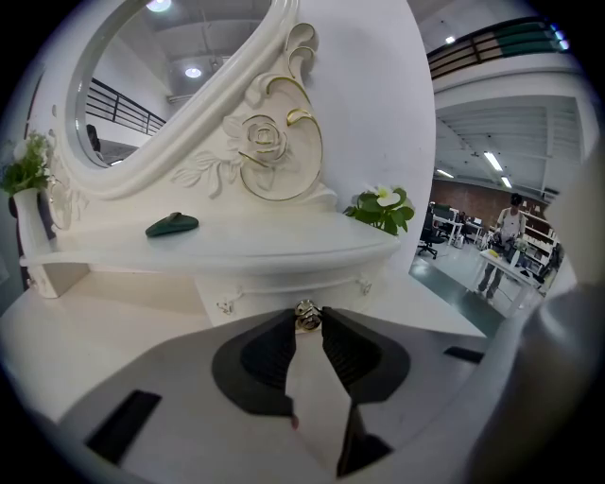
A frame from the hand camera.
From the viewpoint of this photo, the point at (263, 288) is 101 millimetres away.
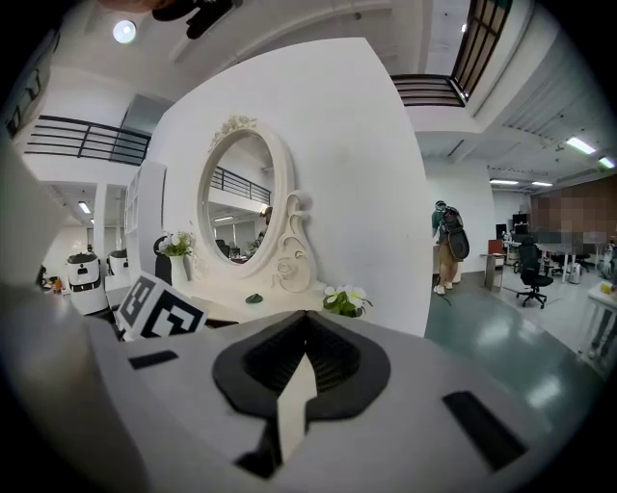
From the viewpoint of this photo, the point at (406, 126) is 340 millimetres away.
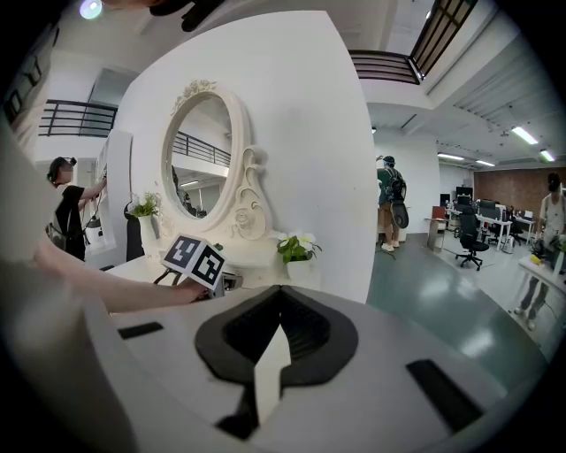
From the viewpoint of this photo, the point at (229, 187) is 433 millimetres away.
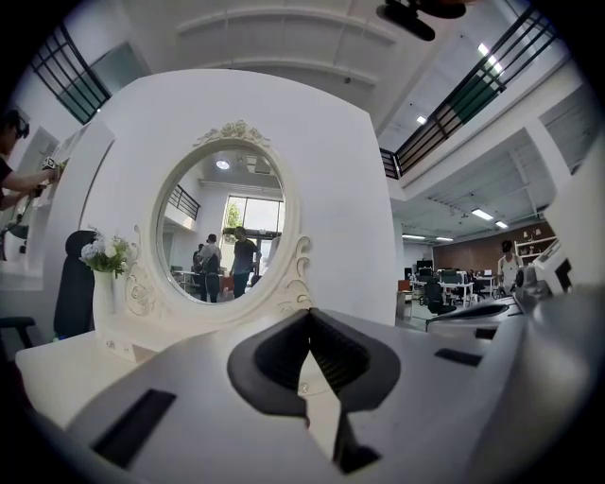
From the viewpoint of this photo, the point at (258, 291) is 372 millimetres away.
